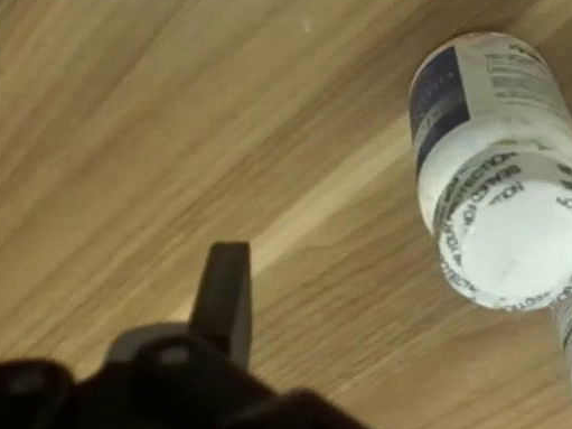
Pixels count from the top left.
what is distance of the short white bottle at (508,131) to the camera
around 19.9 centimeters
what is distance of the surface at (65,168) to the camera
around 29.4 centimeters
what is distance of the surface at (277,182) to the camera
around 28.9 centimeters
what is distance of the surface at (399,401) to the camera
around 34.7 centimeters
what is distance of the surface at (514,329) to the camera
around 32.0 centimeters
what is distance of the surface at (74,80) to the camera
around 27.4 centimeters
